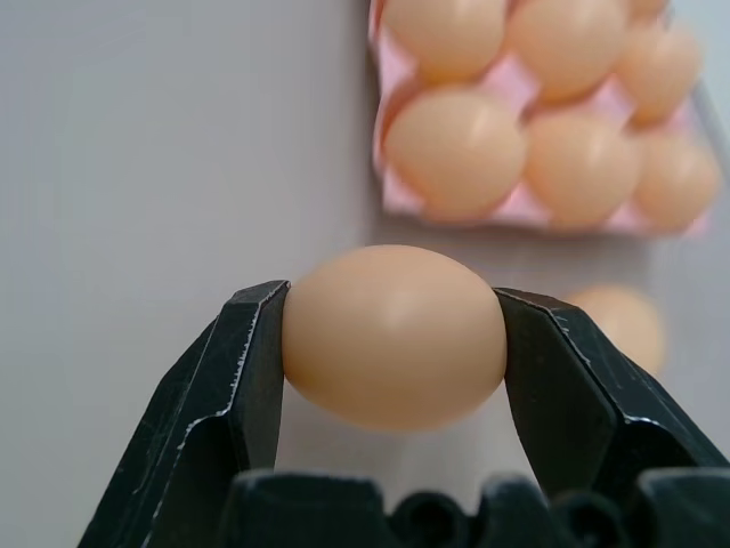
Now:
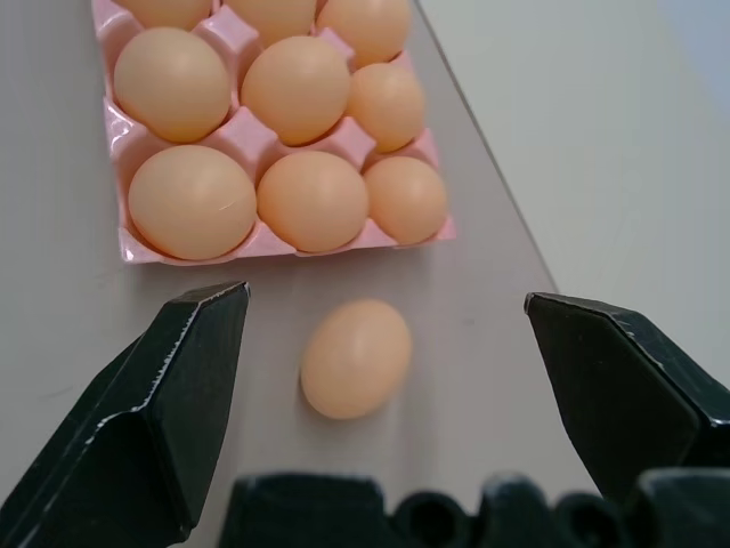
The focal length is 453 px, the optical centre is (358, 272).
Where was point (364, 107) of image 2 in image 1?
[632, 68]
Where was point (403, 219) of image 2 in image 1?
[667, 201]
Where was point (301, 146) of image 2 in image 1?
[554, 106]
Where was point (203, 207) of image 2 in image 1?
[473, 156]
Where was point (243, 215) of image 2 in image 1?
[507, 171]
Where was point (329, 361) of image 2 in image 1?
hidden
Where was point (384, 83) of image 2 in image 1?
[662, 41]
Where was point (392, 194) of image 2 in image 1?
[658, 171]
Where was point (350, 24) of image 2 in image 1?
out of view
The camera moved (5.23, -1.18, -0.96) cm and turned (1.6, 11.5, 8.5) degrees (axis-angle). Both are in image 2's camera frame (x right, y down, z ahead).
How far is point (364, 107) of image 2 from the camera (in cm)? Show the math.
In image 1: (632, 68)
Lens distortion: small
Corrected for the turn = (632, 68) rotated by (-1.6, -11.5, -8.5) degrees = (490, 71)
Parallax in x = 490 - 364 = 126 px
Pixels from centre = 490 - 358 = 132 px
Depth = (focal length · move right - pixels from centre · move ahead) / parallax = (453 · 5.23 - 132 · (-0.96)) / 126 = (2369.19 - (-126.72)) / 126 = 2495.91 / 126 = 19.8 cm
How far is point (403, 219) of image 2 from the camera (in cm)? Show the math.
In image 1: (667, 201)
Lens distortion: small
Corrected for the turn = (667, 201) rotated by (-1.6, -11.5, -8.5) degrees = (537, 187)
Parallax in x = 537 - 403 = 134 px
Pixels from centre = 537 - 358 = 179 px
Depth = (focal length · move right - pixels from centre · move ahead) / parallax = (453 · 5.23 - 179 · (-0.96)) / 134 = (2369.19 - (-171.84)) / 134 = 2541.03 / 134 = 19.0 cm
